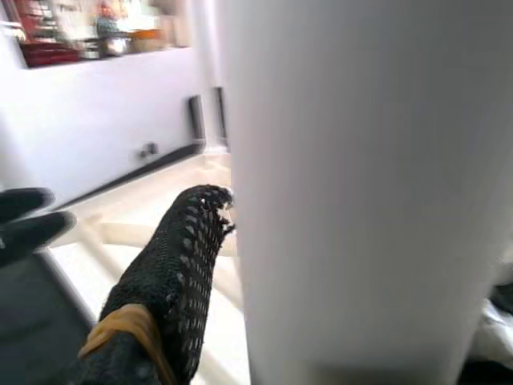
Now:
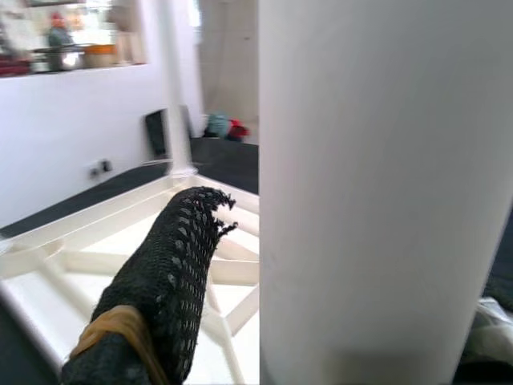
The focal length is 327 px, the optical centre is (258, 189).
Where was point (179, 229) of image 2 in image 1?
on the gripper
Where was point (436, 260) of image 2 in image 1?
out of view
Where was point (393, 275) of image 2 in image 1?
out of view
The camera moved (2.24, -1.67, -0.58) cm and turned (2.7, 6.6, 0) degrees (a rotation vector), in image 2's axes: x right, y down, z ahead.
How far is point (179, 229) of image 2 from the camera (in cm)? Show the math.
Same point in image 1: it moves with the camera, so can't triangulate
Depth: about 7.2 cm
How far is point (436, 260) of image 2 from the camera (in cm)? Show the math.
Same point in image 1: out of view, so can't triangulate
Depth: about 4.9 cm
